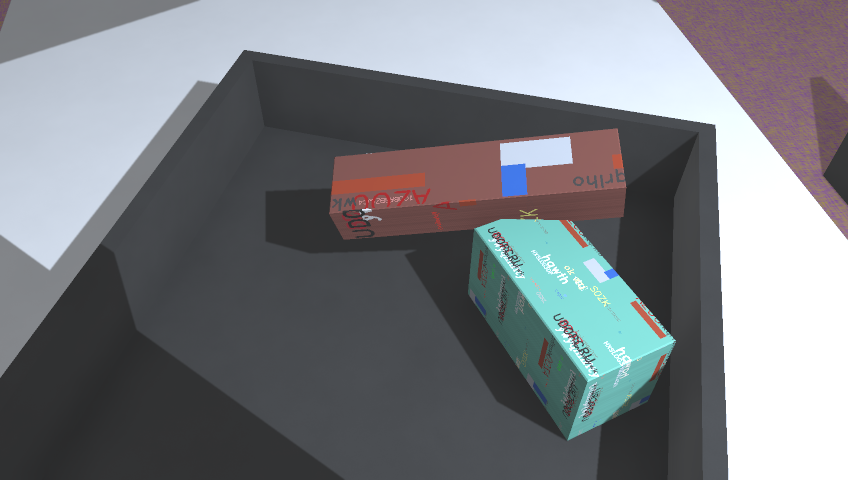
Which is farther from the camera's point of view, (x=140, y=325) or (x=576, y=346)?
(x=140, y=325)

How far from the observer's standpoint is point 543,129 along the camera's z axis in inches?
23.71

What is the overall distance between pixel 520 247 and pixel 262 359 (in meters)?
0.195

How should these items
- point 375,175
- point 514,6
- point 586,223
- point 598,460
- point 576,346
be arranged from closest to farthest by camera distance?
point 576,346, point 598,460, point 375,175, point 586,223, point 514,6

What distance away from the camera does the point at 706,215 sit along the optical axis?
50.6 cm

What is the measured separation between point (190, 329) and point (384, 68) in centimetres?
35.6

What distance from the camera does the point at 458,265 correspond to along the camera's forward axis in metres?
0.566

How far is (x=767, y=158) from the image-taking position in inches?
26.15

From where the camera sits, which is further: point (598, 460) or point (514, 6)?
point (514, 6)

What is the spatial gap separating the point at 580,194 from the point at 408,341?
15.9 cm

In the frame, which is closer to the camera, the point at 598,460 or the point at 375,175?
the point at 598,460

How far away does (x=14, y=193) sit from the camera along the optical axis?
0.619 m

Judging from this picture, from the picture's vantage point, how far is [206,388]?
490mm

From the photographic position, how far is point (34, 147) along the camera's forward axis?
65.9cm

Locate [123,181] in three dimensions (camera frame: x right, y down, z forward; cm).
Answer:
(-26.1, -5.1, 63.1)

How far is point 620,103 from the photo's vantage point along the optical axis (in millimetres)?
717

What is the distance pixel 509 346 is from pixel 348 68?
0.277m

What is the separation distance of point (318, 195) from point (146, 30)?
33.6 centimetres

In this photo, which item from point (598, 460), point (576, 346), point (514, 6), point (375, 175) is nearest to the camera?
point (576, 346)

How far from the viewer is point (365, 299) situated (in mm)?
543

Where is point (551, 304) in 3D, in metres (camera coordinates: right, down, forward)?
(0.079, 0.040, 0.450)

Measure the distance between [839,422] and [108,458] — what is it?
477 mm

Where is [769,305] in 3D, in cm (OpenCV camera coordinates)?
(26.2, 5.0, 55.0)
